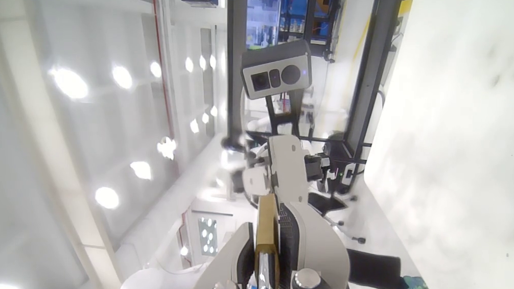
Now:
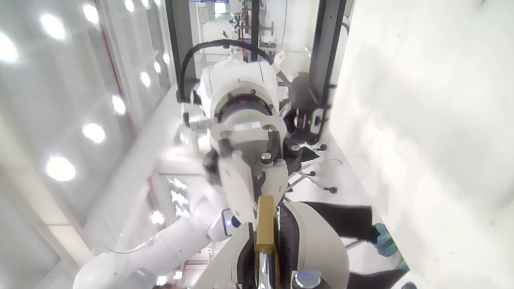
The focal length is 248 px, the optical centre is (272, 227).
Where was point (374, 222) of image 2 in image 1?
[403, 274]
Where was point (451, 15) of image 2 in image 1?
[471, 91]
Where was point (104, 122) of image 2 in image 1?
[152, 161]
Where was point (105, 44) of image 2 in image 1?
[164, 95]
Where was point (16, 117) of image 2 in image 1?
[77, 148]
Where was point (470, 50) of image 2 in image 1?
[485, 118]
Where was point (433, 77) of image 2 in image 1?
[456, 137]
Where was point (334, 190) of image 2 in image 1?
[363, 240]
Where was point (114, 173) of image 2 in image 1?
[152, 206]
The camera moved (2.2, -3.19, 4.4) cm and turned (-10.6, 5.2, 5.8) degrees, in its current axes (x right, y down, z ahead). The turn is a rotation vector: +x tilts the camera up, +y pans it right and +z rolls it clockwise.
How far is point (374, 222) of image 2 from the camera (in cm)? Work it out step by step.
Same point in image 1: (403, 274)
Lens distortion: small
With the camera's turn undone = (403, 274) rotated by (10.6, -5.2, -5.8) degrees = (376, 215)
Parallax in y = 215 - 222 = -7 px, too small to triangulate
Estimated depth ~ 118.5 cm
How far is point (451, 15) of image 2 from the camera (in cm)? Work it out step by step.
Same point in image 1: (471, 91)
Lens distortion: too large to triangulate
Estimated depth ~ 19.0 cm
